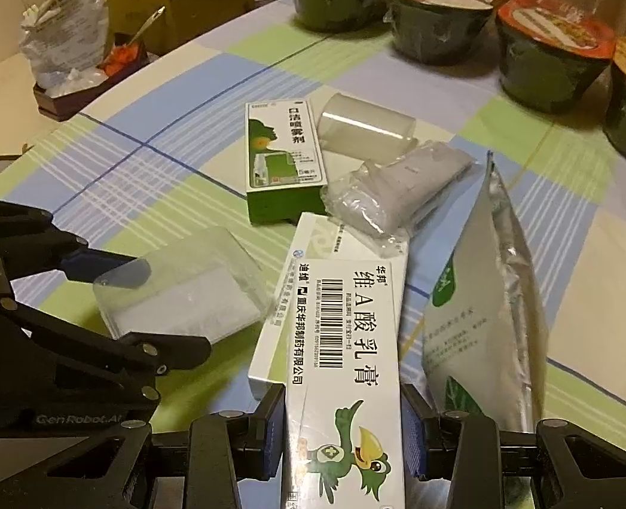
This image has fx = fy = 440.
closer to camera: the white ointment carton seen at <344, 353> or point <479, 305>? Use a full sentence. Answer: In this photo, of the white ointment carton seen at <344, 353> and point <479, 305>, the one closer to the camera is the white ointment carton seen at <344, 353>.
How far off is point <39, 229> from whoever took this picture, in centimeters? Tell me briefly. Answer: The distance between the lens and point <39, 229> is 19.9 cm.
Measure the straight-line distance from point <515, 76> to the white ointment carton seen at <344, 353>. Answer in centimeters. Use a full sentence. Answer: distance from point <515, 76> to the white ointment carton seen at <344, 353> is roughly 39.9 cm
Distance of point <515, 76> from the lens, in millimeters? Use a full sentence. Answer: The estimated depth of point <515, 76> from the camera is 407 mm.
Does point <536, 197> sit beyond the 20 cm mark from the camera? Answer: yep
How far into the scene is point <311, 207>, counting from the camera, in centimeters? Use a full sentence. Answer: From the viewpoint of this photo, point <311, 207> is 31.0 cm away.
